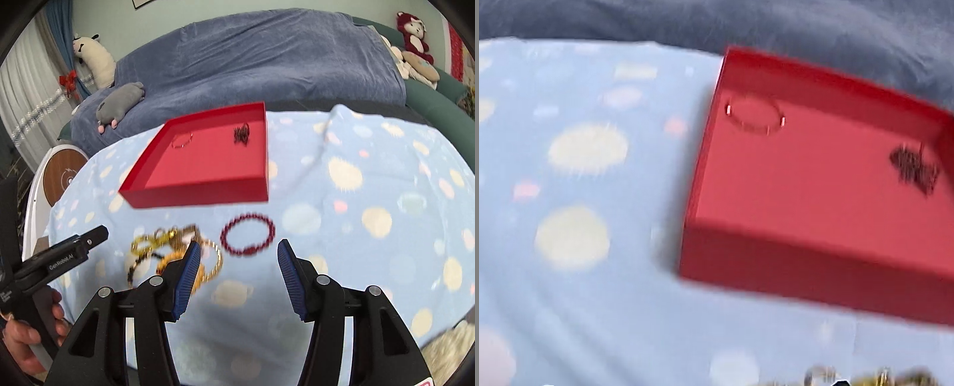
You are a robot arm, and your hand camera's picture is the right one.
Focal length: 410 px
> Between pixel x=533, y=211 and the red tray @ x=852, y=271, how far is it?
19 centimeters
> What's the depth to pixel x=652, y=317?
20 centimeters
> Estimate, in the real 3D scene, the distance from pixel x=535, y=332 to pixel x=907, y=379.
20 centimeters
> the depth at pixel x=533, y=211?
24 centimeters
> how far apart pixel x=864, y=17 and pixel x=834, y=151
81 centimeters
